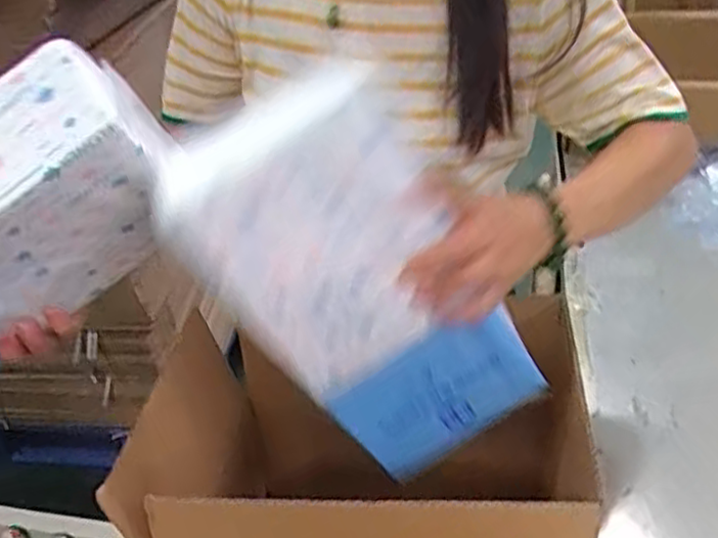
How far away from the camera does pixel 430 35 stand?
58.7cm

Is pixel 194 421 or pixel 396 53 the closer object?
pixel 396 53

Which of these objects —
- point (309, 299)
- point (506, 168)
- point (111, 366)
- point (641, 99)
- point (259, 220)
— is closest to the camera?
point (259, 220)

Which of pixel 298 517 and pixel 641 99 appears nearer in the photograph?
pixel 298 517

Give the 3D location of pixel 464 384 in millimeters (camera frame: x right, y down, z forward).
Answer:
(86, 93, 596)

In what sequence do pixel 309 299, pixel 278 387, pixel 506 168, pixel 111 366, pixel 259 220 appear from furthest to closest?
pixel 111 366
pixel 278 387
pixel 506 168
pixel 309 299
pixel 259 220

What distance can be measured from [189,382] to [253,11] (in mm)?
390

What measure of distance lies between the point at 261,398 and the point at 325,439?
0.436ft

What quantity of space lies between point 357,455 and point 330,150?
622 mm

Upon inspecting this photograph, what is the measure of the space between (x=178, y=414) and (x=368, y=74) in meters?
0.526

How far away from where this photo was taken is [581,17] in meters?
0.636

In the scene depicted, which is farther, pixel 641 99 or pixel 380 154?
pixel 641 99

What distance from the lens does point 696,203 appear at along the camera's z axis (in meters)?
1.003

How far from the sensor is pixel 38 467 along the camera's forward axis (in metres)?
1.793

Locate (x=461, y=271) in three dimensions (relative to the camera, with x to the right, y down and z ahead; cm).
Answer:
(7.3, 0.2, 52.6)

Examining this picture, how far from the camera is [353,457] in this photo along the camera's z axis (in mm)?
990

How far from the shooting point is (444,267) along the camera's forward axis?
20.58 inches

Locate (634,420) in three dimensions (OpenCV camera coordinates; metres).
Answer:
(0.272, 0.150, 0.729)

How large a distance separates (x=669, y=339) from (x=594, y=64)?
0.418 meters

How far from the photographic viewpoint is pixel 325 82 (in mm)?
447

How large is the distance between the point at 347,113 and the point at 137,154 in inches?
6.67

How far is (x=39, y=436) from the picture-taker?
1.739 metres

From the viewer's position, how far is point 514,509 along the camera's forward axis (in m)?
0.526
